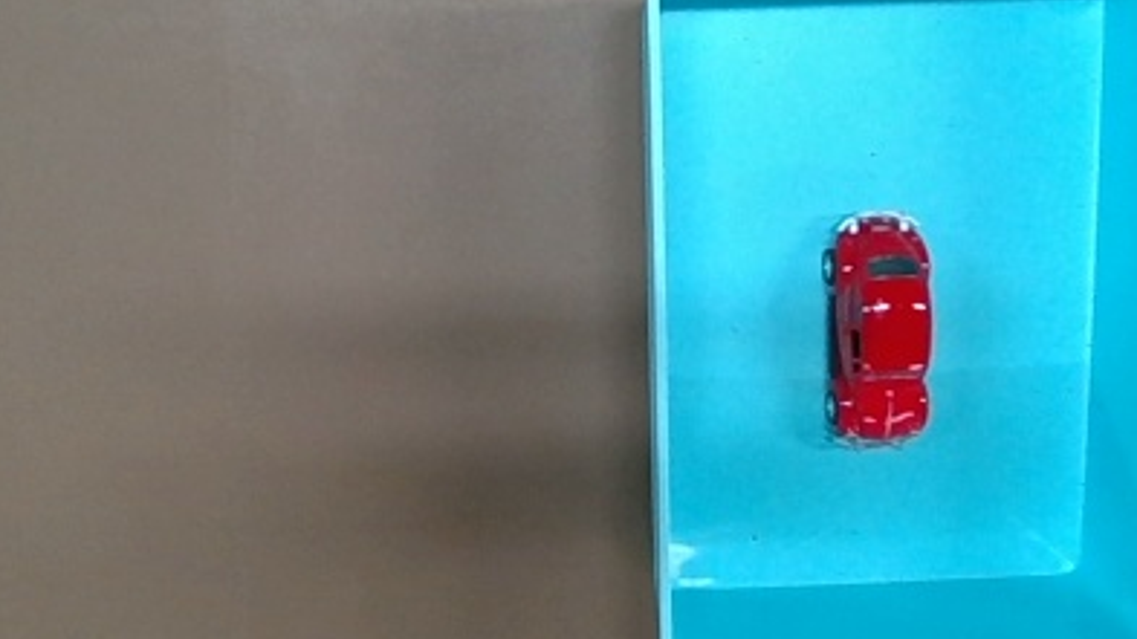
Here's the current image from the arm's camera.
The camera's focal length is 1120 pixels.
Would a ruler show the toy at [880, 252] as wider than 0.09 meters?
no
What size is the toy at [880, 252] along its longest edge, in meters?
Looks like 0.108 meters.
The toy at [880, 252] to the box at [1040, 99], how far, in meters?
It's about 0.114 meters.
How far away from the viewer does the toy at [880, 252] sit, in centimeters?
Its depth is about 51.5 centimeters.
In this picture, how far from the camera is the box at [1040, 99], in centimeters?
Somewhere near 53.5 centimeters.
